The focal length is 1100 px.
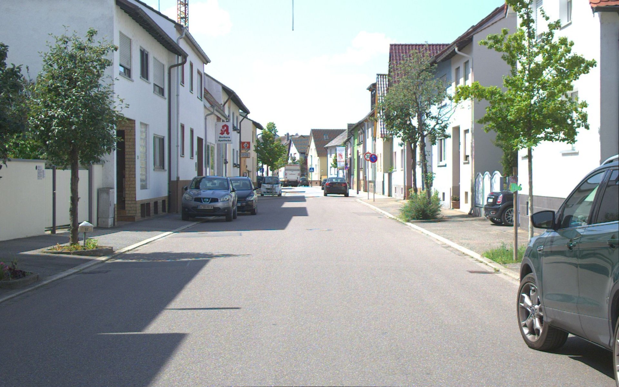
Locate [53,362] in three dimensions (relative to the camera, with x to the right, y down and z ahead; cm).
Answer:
(-213, 144, 928)

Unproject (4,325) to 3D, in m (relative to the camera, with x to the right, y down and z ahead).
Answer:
(-3.18, 1.42, 11.58)

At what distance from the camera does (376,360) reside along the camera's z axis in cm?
923

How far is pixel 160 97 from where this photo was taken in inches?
1546

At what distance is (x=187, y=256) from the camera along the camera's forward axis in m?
21.6

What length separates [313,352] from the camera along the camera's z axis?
9670 mm

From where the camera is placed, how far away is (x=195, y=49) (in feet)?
156

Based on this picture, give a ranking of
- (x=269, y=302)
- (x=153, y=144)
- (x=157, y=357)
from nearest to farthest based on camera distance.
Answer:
(x=157, y=357) → (x=269, y=302) → (x=153, y=144)

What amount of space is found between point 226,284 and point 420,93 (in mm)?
22982

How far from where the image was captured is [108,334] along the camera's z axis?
10814 mm

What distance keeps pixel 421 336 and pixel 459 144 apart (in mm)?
38211

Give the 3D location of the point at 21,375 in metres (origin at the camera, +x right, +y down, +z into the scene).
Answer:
(-2.23, 1.44, 8.60)

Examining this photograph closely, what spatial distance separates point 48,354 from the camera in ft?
31.7

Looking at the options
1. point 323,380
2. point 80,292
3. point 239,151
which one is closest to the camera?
point 323,380

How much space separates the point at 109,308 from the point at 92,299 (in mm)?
1010

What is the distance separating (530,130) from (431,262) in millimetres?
2989

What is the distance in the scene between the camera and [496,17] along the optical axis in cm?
5043

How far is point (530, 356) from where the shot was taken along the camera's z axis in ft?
31.8

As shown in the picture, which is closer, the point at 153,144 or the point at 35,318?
the point at 35,318

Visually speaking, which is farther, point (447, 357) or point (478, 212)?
point (478, 212)

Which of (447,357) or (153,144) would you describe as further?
(153,144)

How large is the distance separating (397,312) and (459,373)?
388 cm

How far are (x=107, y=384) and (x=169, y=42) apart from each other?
3394 centimetres
